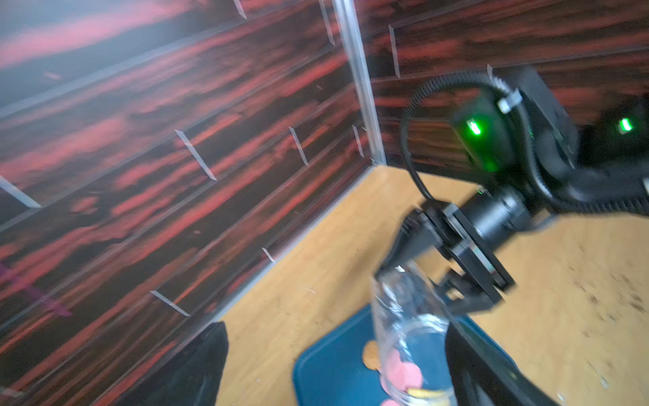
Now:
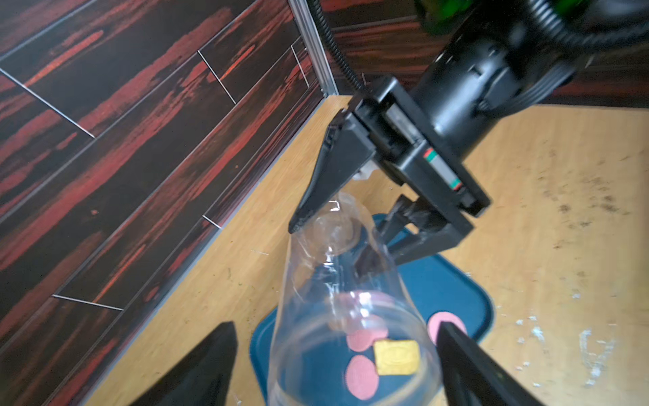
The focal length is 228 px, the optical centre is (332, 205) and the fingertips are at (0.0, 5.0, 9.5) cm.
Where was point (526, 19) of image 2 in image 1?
[531, 184]
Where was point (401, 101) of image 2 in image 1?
[457, 215]
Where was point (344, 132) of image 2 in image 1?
[423, 228]
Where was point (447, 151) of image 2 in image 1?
[485, 247]
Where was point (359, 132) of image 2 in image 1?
[431, 228]
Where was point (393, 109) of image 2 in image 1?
[453, 219]
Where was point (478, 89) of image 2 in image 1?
[506, 216]
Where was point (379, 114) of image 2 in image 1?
[443, 218]
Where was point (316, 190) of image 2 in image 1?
[397, 256]
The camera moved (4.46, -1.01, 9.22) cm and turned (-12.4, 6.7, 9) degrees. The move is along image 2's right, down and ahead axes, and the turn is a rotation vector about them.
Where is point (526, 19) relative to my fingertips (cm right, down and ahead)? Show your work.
Same point in image 1: (531, 184)
Lens distortion: small, but non-square pixels can throw off triangulation
Depth by eye ~ 10.6 cm
Right of the camera ~ 9.0 cm
Down from the camera ~ -8.1 cm
Offset = (right, down, depth) - fingertips = (9.0, -8.1, 10.6) - (0.0, 5.0, 9.5) = (9.0, -13.1, 1.1) cm
Between the fingers? no
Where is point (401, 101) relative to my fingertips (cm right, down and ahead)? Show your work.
Same point in image 1: (457, 215)
Lens distortion: small, but non-square pixels can throw off triangulation
Depth by eye ~ 10.7 cm
Right of the camera ~ 3.3 cm
Down from the camera ~ -4.6 cm
Offset = (right, down, depth) - fingertips = (3.3, -4.6, 10.7) - (0.0, 5.0, 9.5) = (3.3, -9.6, 1.2) cm
Between the fingers? no
